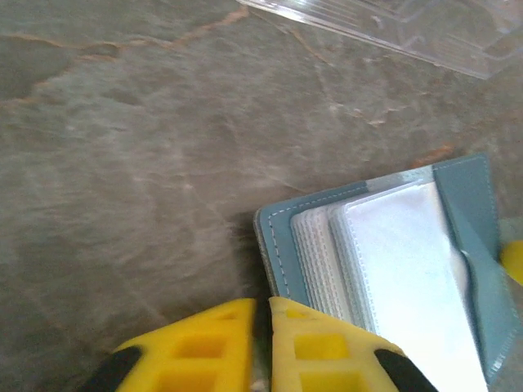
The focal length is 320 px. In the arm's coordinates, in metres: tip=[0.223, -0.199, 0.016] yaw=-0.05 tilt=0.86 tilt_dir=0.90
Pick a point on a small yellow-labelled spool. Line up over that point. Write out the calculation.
Small yellow-labelled spool: at (512, 252)
Where the gripper would land: (250, 313)
Error right in the image: about 0.156 m
Error up in the image: about 0.020 m
Image right, in the arm's axes = (cos(yaw), sin(yaw)) = (cos(-0.05), sin(-0.05)) = (0.999, -0.050)
Image up, in the arm's axes = (-sin(yaw), cos(yaw)) = (0.050, 0.999)
Move = error right * image right + error up * image up = 0.156 * (0.999, -0.050) + 0.020 * (0.050, 0.999) = (0.157, 0.012) m
New position = tip + move = (0.223, -0.199) + (0.157, 0.012) = (0.380, -0.187) m
Distance to move = sqrt(0.157^2 + 0.012^2) = 0.157 m
Lined up before moving (within 0.02 m)? 0.157 >= 0.02, so no
